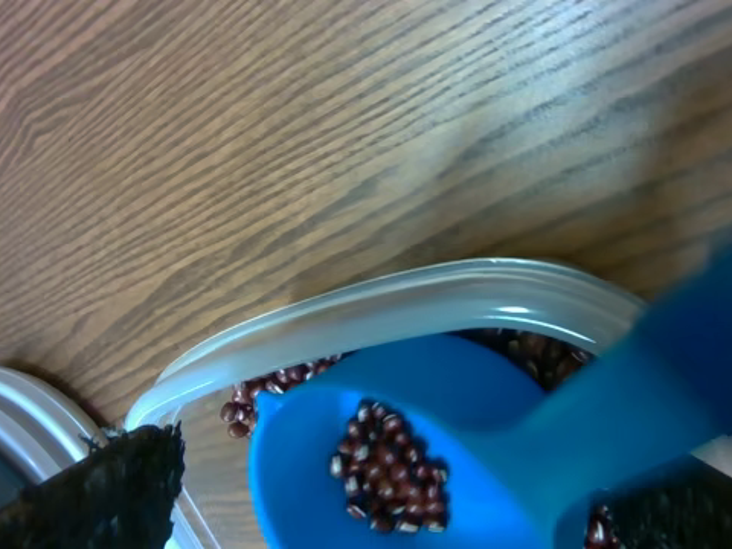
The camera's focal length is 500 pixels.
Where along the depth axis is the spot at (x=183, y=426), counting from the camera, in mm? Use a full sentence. The camera is separated from the spot at (x=183, y=426) by 271 millimetres.
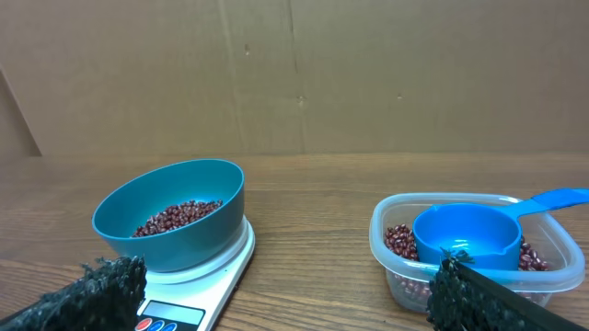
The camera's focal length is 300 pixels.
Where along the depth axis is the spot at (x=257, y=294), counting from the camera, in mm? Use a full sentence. The camera is separated from the spot at (x=257, y=294) by 325 millimetres.
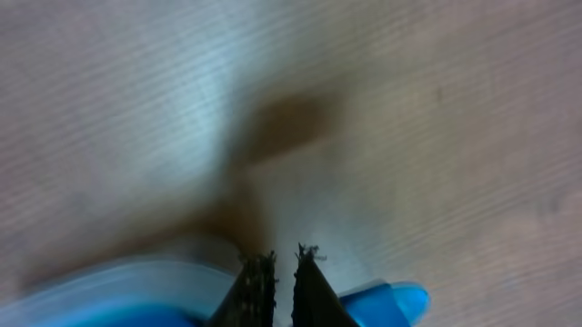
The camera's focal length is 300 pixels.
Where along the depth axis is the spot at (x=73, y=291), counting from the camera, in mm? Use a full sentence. The camera is separated from the spot at (x=73, y=291) by 165 millimetres.
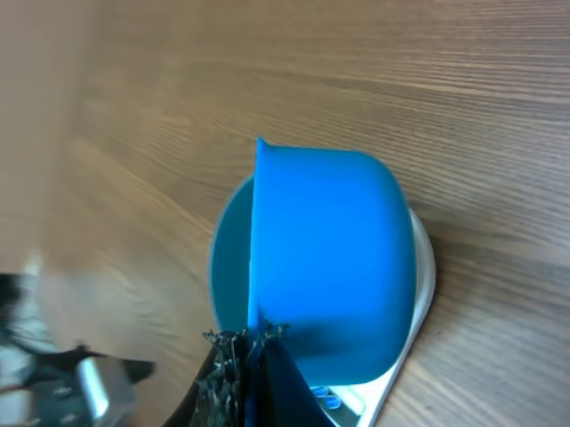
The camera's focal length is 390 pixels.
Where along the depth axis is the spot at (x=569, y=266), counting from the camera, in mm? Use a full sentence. The camera is separated from the spot at (x=569, y=266) by 265 millimetres.
